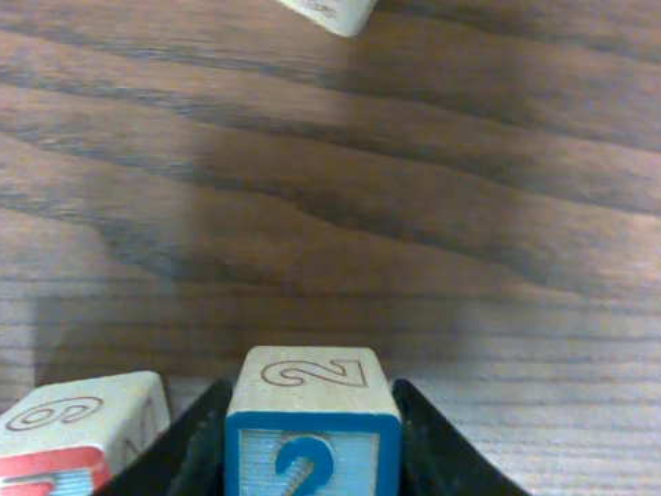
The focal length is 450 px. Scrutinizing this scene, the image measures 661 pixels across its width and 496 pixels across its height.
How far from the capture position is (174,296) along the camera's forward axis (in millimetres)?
99

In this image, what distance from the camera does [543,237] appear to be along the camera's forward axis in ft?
0.340

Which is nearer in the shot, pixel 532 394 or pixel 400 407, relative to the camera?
pixel 400 407

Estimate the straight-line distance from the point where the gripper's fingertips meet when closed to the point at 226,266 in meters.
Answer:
0.034

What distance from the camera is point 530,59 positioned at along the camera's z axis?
9.8 centimetres

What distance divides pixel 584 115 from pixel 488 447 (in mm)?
80

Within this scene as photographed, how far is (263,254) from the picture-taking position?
10.0 cm

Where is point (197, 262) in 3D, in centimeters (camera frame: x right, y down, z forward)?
(-3.0, 0.3, 9.9)

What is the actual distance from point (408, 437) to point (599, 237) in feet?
0.218

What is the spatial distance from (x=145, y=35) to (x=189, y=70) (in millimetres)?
12

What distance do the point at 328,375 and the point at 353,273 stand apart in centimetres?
2.4

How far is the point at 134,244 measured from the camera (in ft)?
0.319

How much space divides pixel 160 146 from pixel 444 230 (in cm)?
6.5

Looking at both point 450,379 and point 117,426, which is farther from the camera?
point 450,379

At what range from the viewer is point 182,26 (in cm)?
9.2

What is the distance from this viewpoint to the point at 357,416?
7.5 cm

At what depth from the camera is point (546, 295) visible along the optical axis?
4.16 inches

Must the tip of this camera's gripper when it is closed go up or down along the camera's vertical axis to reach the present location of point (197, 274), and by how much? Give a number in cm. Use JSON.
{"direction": "up", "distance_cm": 2.8}

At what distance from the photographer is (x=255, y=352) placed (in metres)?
0.100

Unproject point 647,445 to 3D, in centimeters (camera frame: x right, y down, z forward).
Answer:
(7.8, 4.8, 11.3)

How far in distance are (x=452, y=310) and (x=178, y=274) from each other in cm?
6.3

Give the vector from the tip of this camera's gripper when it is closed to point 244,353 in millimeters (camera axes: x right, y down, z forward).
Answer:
(-14, -9, 7)

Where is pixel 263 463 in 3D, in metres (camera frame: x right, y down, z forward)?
(-0.011, 0.037, 0.076)

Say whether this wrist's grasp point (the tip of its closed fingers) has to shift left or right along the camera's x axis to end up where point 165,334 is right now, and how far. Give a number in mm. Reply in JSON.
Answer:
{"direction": "left", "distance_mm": 32}
